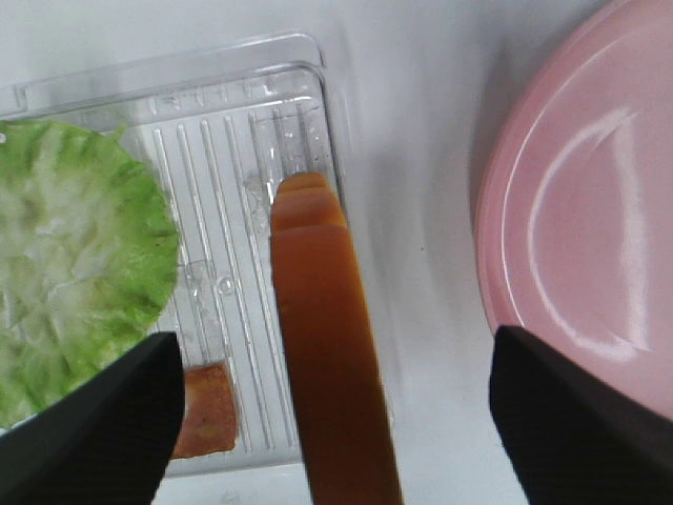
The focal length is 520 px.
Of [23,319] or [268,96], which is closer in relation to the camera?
[23,319]

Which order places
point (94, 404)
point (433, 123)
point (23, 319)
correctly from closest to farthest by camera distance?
point (94, 404)
point (23, 319)
point (433, 123)

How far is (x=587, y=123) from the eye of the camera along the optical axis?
217 millimetres

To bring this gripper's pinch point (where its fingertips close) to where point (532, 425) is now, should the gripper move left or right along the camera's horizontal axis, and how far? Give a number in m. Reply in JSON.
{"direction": "right", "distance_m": 0.038}

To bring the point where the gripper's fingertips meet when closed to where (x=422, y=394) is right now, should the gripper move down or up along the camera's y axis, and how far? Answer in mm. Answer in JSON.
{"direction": "down", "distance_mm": 46}

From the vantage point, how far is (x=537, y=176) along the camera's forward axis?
0.723ft

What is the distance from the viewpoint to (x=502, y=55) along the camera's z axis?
223 millimetres

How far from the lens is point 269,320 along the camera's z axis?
24.6 centimetres

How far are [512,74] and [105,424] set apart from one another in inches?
8.06

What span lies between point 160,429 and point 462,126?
175 millimetres

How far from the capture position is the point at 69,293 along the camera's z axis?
0.709ft

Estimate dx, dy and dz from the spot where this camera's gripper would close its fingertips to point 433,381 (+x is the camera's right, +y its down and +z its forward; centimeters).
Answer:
(4.7, 4.0, 12.5)

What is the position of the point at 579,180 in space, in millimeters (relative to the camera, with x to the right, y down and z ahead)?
(104, -21, 222)

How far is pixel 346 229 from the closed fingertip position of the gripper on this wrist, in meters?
0.03

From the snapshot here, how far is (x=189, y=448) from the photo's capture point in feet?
0.82

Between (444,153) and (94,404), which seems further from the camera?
(444,153)

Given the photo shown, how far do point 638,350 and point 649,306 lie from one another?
20mm

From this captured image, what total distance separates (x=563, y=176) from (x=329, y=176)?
100 millimetres

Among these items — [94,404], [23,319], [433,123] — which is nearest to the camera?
[94,404]

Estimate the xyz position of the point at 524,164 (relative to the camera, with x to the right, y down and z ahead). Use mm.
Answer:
(78, -27, 216)

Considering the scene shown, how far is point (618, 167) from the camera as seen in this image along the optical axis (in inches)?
8.69

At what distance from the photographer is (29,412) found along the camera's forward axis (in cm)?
19.1

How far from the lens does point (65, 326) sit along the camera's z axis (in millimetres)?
214

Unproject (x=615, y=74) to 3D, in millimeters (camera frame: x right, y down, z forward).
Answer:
(114, -63, 213)

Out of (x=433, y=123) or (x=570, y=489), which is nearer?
(x=570, y=489)

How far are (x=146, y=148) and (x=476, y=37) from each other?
0.504ft

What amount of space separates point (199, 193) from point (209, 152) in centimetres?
1.9
